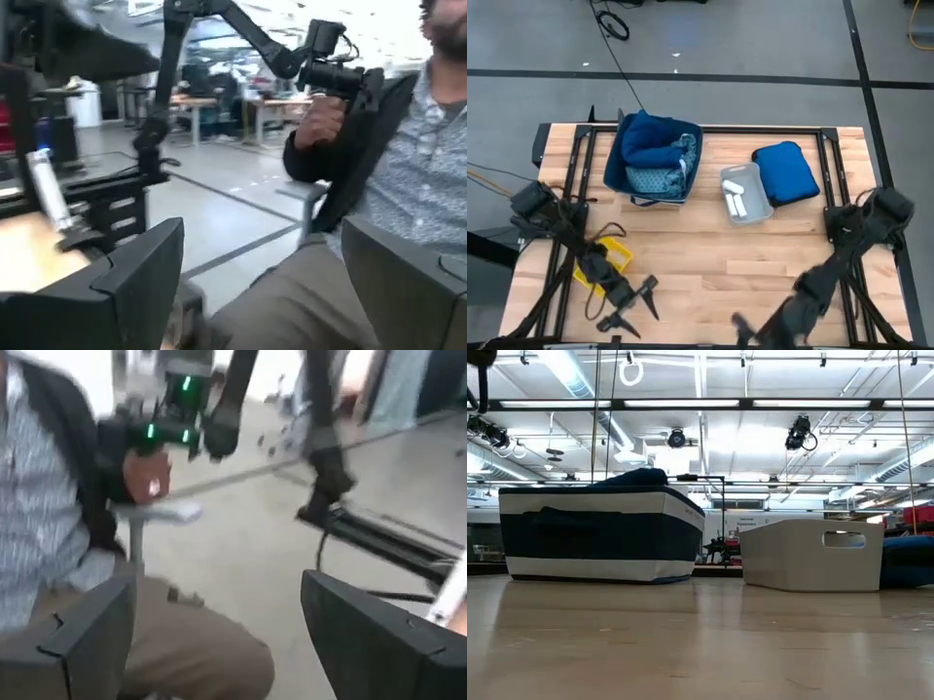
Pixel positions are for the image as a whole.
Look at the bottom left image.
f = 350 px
Q: What's the range from the camera to pixel (x=72, y=687)?
(1) 58 millimeters
(2) 159 millimeters
(3) 96 millimeters
A: 1
Q: Could you estimate how far pixel (x=337, y=452) is from the camera?
(1) 963 millimeters
(2) 615 millimeters
A: 2
Q: How much further away from here is pixel (x=410, y=605) than pixel (x=117, y=677)?
(1) 761 millimeters
(2) 1335 millimeters
(3) 2343 millimeters
(4) 434 millimeters
A: 4
Q: I'd like the distance from the camera to pixel (x=400, y=688).
(1) 34 millimeters
(2) 146 millimeters
(3) 70 millimeters
A: 3
Q: Estimate the camera's range to pixel (x=40, y=652).
(1) 55 millimeters
(2) 29 millimeters
(3) 105 millimeters
A: 1
Q: Compute the depth of pixel (x=419, y=601) in camera coordinates.
(1) 526 millimeters
(2) 262 millimeters
A: 1
